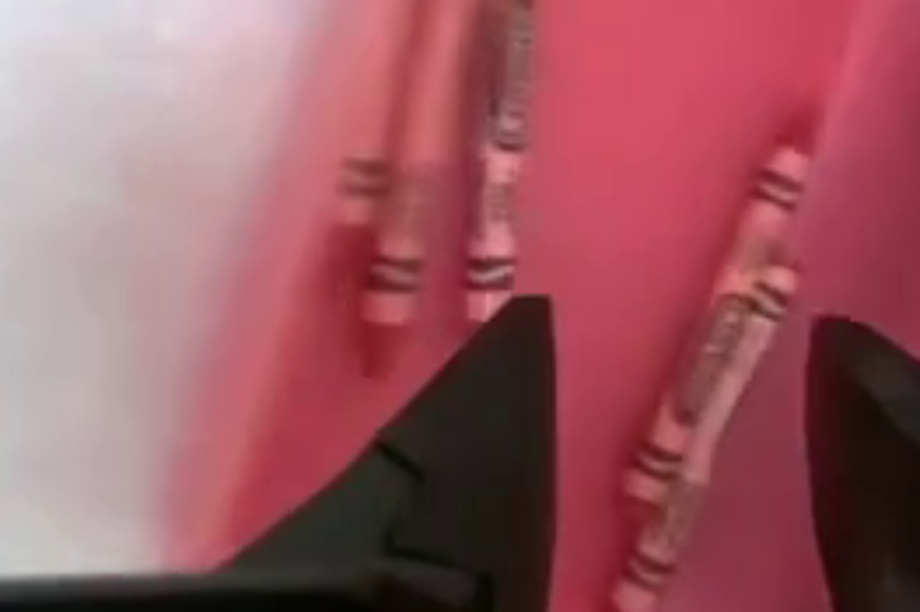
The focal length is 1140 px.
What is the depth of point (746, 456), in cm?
23.5
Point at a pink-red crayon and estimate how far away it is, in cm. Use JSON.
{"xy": [774, 190], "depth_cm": 23.1}
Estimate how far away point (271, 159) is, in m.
0.183
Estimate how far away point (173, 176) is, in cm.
17.7
